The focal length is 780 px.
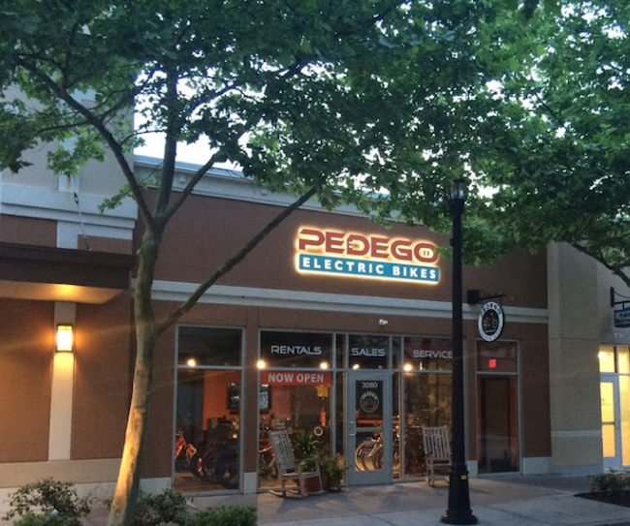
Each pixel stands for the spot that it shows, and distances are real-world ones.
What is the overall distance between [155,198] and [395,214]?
512 centimetres

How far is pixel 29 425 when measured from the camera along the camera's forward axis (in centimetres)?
1196

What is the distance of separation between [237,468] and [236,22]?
26.5ft

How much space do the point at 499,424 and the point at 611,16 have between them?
873 centimetres

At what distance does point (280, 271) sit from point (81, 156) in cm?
467

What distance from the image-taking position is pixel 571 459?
1725 cm

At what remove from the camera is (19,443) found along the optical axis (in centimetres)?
1185

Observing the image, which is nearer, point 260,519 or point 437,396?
point 260,519

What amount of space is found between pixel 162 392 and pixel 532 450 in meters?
8.56

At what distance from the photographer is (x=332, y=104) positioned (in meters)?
9.94

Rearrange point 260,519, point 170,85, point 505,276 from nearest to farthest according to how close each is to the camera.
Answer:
1. point 170,85
2. point 260,519
3. point 505,276

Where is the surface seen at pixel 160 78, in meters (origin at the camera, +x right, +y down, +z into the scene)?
(-1.94, -2.31, 9.74)

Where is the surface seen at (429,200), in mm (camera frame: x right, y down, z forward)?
(1748, -959, 11836)

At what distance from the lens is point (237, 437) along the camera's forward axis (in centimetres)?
1385

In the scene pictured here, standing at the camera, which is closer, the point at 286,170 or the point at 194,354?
the point at 286,170

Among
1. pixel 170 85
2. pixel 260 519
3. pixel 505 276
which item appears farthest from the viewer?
pixel 505 276

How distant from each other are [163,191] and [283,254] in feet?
17.7

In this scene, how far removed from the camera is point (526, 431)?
17.1m

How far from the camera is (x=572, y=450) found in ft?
56.7

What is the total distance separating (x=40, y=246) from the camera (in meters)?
11.1

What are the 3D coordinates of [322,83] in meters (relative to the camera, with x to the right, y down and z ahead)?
(0.09, -2.29, 9.92)

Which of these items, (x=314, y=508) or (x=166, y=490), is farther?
(x=314, y=508)

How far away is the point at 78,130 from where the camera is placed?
11.3 metres
